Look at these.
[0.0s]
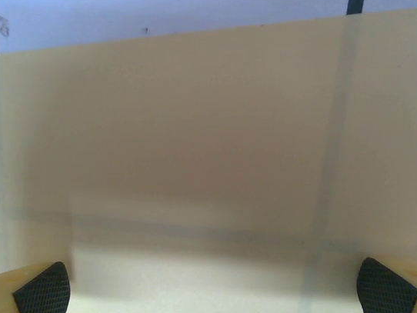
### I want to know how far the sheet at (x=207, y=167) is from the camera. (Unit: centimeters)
8.9 centimetres

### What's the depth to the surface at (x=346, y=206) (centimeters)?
8.9 centimetres

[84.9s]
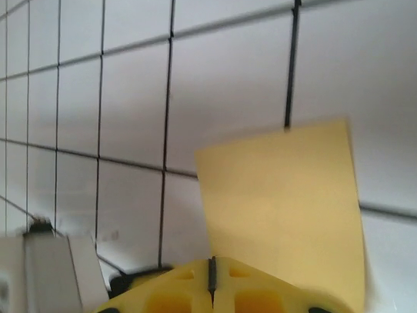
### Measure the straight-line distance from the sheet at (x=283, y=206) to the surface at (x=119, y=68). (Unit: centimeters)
19.4 centimetres

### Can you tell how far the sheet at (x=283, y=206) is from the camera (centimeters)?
16.8 centimetres

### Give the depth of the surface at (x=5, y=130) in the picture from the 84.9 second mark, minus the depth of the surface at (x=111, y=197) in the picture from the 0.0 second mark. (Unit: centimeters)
40.5 centimetres

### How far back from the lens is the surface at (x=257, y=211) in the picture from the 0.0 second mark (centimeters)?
9.1 centimetres

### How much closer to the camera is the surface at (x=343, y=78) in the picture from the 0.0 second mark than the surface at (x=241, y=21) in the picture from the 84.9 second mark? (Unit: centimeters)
10.3 centimetres

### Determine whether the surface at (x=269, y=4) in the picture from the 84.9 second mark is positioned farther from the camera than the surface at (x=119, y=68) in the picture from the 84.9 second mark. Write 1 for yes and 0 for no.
0

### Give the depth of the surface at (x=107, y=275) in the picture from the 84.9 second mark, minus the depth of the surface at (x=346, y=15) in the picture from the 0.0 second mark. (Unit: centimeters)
21.1 centimetres

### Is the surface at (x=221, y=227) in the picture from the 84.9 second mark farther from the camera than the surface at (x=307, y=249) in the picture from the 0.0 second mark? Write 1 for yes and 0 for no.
1

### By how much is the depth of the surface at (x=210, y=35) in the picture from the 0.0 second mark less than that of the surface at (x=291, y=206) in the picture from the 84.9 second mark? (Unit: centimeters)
8.3 centimetres

